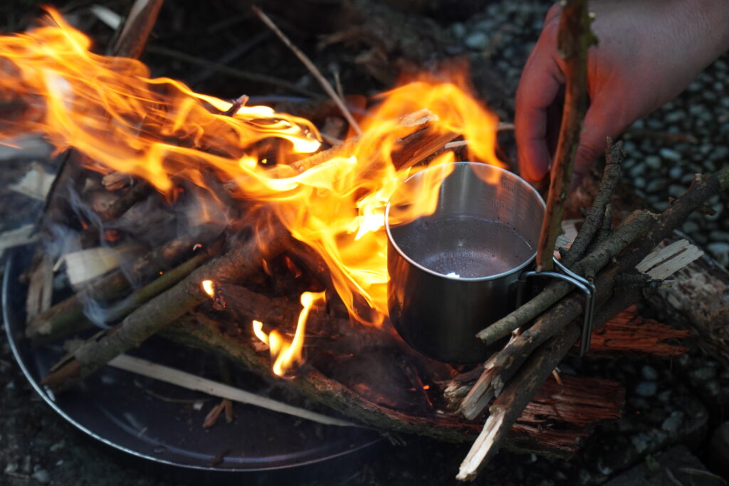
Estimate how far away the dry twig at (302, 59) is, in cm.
128.0
